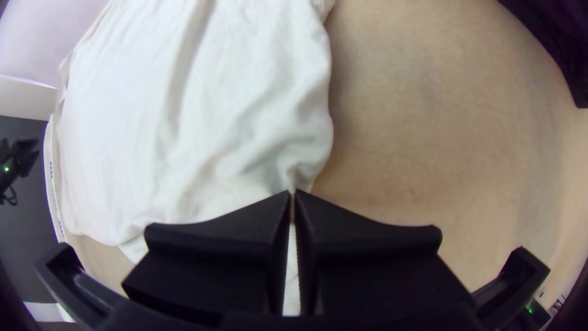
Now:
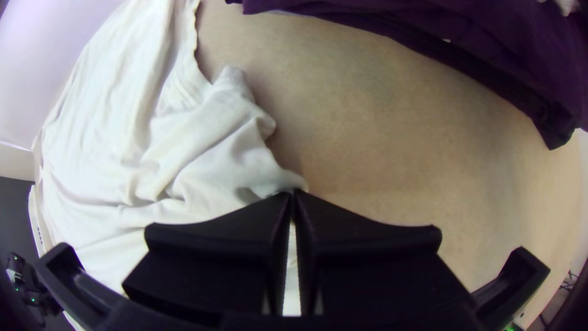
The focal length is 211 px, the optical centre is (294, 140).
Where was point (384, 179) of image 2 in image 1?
[447, 54]
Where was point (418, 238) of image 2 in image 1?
on the gripper
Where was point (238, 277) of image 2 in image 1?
on the gripper
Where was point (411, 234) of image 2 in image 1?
on the gripper
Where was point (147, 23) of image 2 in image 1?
out of view
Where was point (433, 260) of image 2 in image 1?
on the gripper
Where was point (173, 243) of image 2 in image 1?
on the gripper
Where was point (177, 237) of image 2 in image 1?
on the gripper
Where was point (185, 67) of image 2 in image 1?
out of view
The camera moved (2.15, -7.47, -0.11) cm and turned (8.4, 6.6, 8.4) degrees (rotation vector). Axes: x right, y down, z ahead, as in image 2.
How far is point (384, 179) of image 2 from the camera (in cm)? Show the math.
Same point in image 1: (447, 54)
Lens distortion: too large to triangulate
Depth by eye: about 11.8 cm
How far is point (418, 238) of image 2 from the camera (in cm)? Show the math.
Same point in image 1: it moves with the camera, so can't triangulate
Depth by eye: about 3.7 cm
